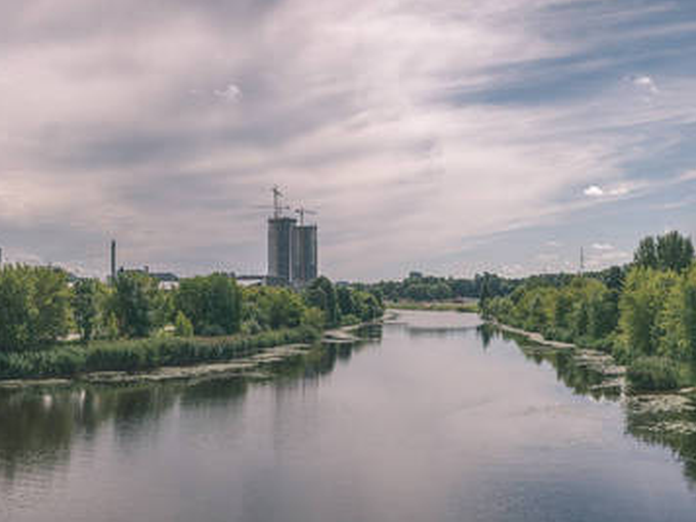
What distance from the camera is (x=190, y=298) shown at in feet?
234

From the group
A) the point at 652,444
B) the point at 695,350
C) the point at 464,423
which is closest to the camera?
the point at 652,444

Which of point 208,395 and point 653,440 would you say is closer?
point 653,440

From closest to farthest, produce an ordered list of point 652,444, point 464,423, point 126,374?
point 652,444 < point 464,423 < point 126,374

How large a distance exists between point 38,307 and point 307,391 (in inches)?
842

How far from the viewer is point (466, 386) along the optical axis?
44826 millimetres

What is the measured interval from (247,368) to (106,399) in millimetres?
16770

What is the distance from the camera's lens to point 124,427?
32.0m

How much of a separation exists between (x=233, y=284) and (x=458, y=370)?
28.4m

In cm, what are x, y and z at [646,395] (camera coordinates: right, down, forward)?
(1540, 697, 3777)

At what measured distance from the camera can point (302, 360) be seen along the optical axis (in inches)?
2472

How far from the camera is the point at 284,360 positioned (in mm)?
62824

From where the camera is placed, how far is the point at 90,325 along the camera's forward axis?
6170 centimetres

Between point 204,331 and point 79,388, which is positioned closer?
point 79,388

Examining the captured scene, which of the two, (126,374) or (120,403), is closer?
(120,403)

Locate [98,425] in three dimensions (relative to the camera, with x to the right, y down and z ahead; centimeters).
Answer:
(-1064, 705, 3248)

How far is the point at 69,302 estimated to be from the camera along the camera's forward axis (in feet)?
181

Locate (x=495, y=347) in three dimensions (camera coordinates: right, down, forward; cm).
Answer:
(1545, 899, 7719)

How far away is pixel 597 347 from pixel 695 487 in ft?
153

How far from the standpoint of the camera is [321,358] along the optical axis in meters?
64.8

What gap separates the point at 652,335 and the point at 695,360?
1091cm

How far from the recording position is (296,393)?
138 ft

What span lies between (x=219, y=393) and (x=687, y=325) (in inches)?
1011
